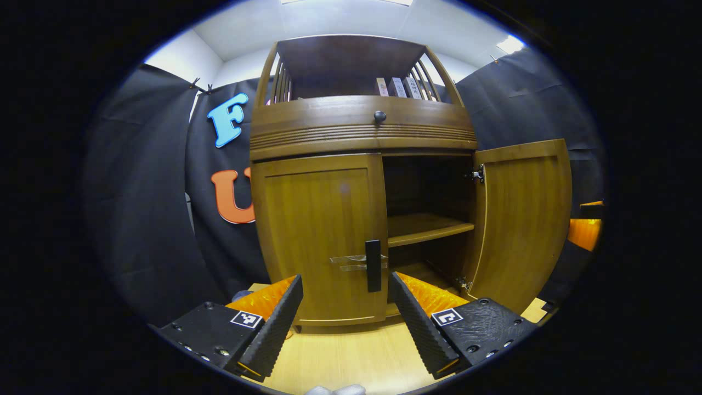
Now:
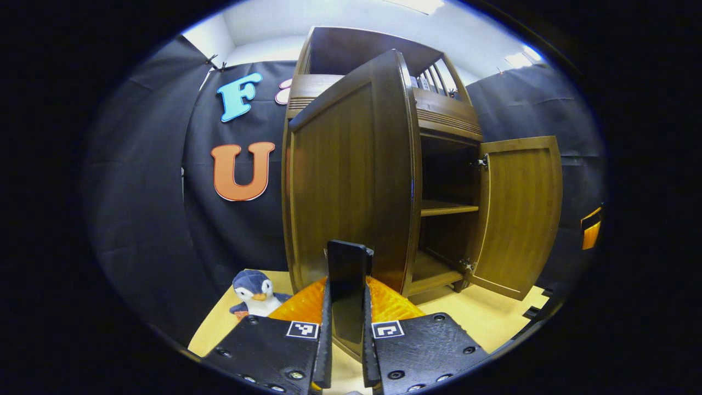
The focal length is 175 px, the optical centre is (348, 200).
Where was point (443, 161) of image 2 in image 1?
[439, 171]
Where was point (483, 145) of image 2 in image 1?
[478, 154]
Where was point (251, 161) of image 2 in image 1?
[248, 184]
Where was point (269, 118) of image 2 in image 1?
hidden
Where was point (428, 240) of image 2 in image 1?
[429, 253]
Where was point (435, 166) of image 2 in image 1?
[432, 176]
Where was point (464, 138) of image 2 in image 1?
[453, 149]
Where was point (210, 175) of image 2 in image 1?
[213, 200]
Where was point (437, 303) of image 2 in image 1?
hidden
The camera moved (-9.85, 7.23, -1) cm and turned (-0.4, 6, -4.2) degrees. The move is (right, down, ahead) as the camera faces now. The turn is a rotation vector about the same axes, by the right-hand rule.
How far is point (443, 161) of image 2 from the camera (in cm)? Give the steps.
In image 1: (439, 171)
Lens distortion: too large to triangulate
Depth ~ 58.0 cm
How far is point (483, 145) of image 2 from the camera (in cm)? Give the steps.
In image 1: (478, 154)
Lens distortion: too large to triangulate
Depth ~ 37.2 cm
